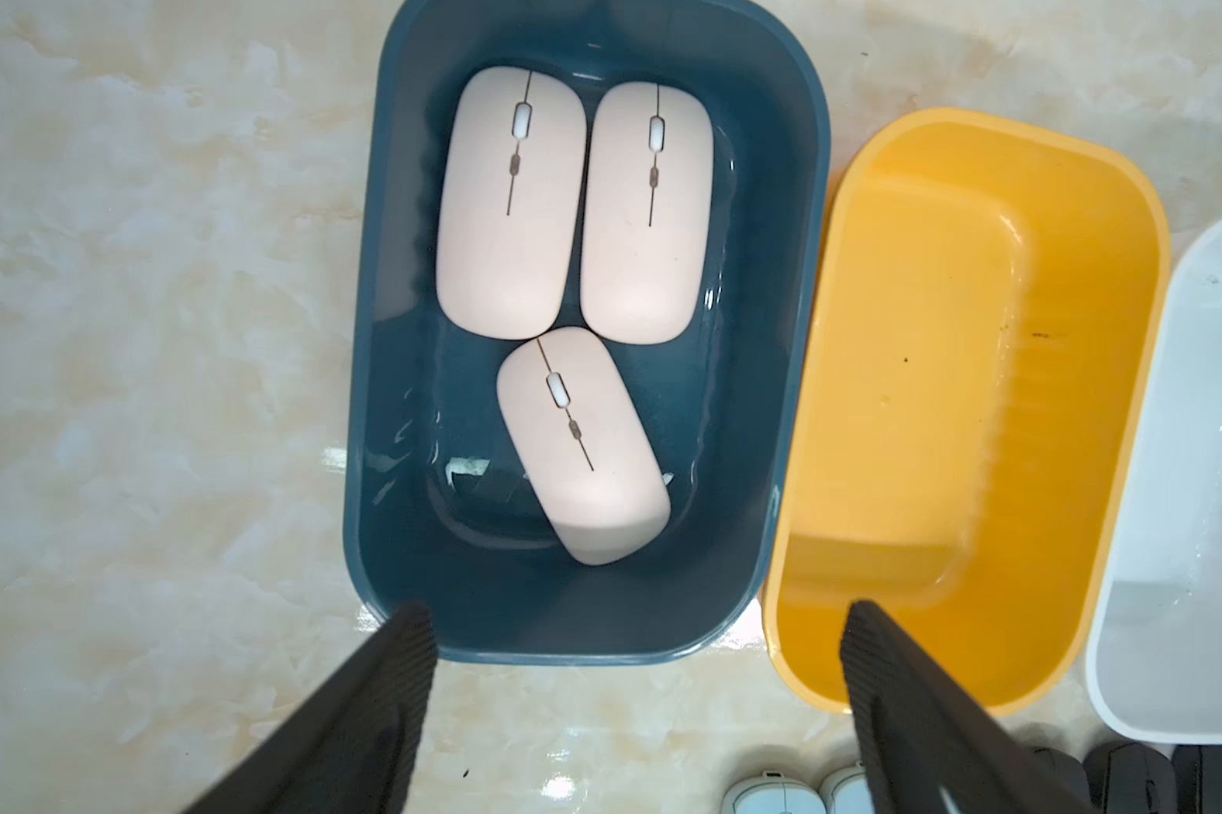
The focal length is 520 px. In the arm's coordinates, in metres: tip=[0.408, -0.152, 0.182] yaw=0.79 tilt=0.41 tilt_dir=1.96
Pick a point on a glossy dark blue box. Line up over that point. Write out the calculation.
Glossy dark blue box: at (450, 539)
Going straight down, the gripper lands at: (591, 430)
Gap right in the picture ~ -0.067 m
Gap up in the picture ~ -0.051 m
Picture right, in the arm's axes = (cos(yaw), sin(yaw)) = (cos(0.79), sin(0.79)) = (0.704, 0.710)
Picture up, in the arm's axes = (-sin(yaw), cos(yaw)) = (-0.710, 0.704)
Move = gap right * picture right + gap up * picture up = -0.067 * (0.704, 0.710) + (-0.051) * (-0.710, 0.704) = (-0.011, -0.083) m
New position = tip + move = (0.408, -0.152) + (-0.011, -0.083) = (0.397, -0.235) m
Distance to move = sqrt((-0.011)**2 + (-0.083)**2) = 0.084 m
Lined up before the move (within 0.02 m)? 0.084 >= 0.02, so no
